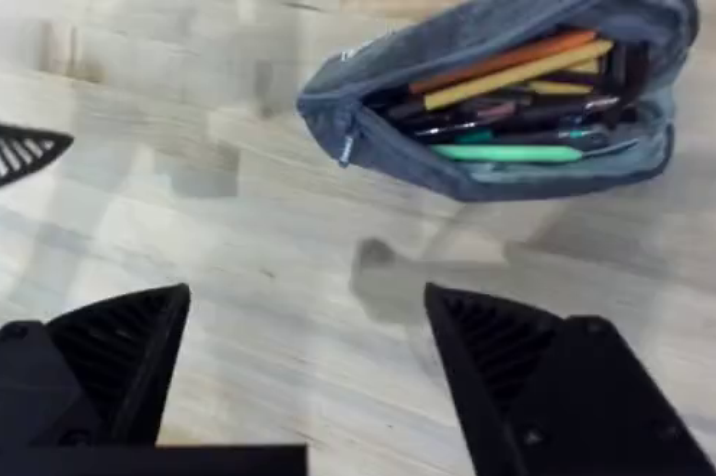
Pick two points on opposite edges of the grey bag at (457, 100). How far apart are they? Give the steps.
Actual size ≈ 22.5 cm
Endpoints: (298, 100), (671, 100)
Size in pixels = 671 − 298 = 373 px
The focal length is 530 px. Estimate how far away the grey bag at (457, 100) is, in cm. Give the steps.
Distance from the camera = focal length × actual size / size in pixels = 530 × 22.5 / 373 = 32.0 cm
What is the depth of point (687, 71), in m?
0.329
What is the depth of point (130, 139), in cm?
47.0
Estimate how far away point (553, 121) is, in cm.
32.0
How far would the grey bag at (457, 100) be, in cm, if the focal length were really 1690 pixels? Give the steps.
Distance from the camera = focal length × actual size / size in pixels = 1690 × 22.5 / 373 = 101.9 cm
